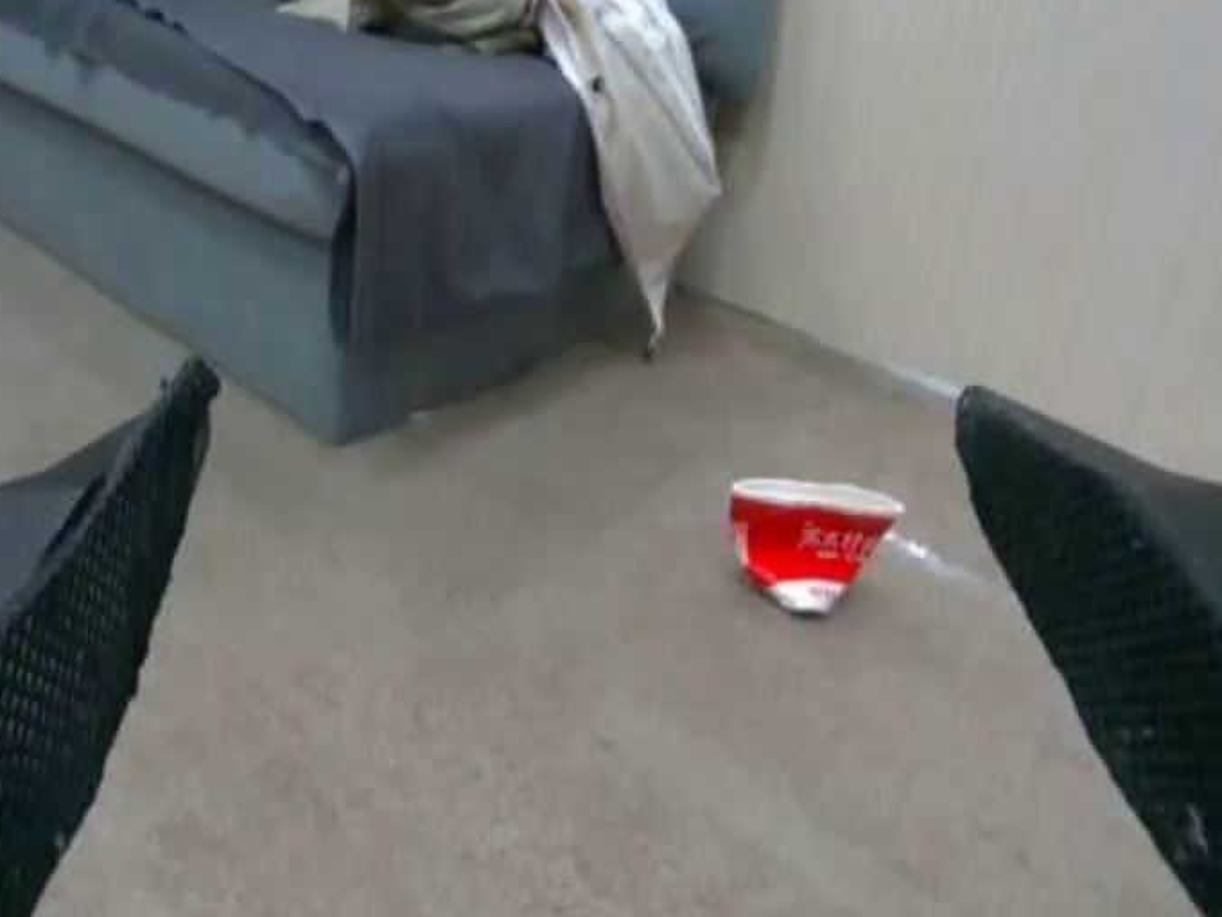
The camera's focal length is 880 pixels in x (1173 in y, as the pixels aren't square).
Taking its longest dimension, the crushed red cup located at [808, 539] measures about 12 centimetres.
